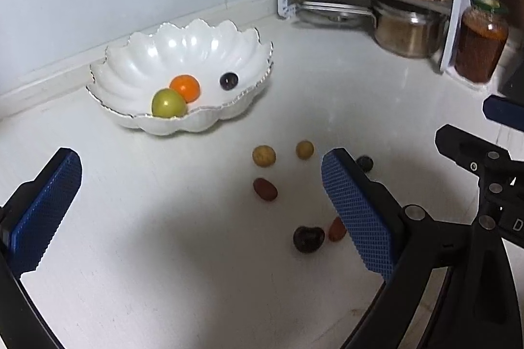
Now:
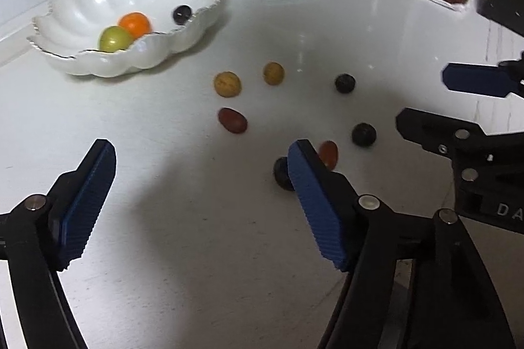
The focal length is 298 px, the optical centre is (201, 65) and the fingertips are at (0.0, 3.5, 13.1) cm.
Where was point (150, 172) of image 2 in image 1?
[190, 228]
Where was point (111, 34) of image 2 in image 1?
[164, 96]
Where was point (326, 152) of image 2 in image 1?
[337, 227]
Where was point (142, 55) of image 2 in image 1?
[194, 123]
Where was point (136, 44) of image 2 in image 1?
[190, 115]
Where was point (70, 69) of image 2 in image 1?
[123, 123]
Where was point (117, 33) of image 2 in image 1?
[170, 96]
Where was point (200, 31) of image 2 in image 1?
[245, 105]
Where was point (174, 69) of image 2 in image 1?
[218, 134]
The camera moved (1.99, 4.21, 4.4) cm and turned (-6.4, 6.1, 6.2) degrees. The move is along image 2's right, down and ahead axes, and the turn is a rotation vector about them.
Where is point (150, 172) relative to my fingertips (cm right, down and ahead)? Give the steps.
In image 1: (190, 228)
Lens distortion: too large to triangulate
Depth: about 24.2 cm
Right of the camera: about -4.4 cm
Down from the camera: about 9.2 cm
Offset = (right, down, depth) - fingertips = (-4.4, 9.2, 24.2) - (0.0, 3.5, 13.1) = (-4.4, 5.7, 11.1) cm
Between the fingers? no
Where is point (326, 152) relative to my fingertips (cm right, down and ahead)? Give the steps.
In image 1: (337, 227)
Lens distortion: too large to triangulate
Depth: about 21.4 cm
Right of the camera: about 9.8 cm
Down from the camera: about 6.8 cm
Offset = (right, down, depth) - fingertips = (9.8, 6.8, 21.4) - (0.0, 3.5, 13.1) = (9.8, 3.3, 8.3) cm
Between the fingers? no
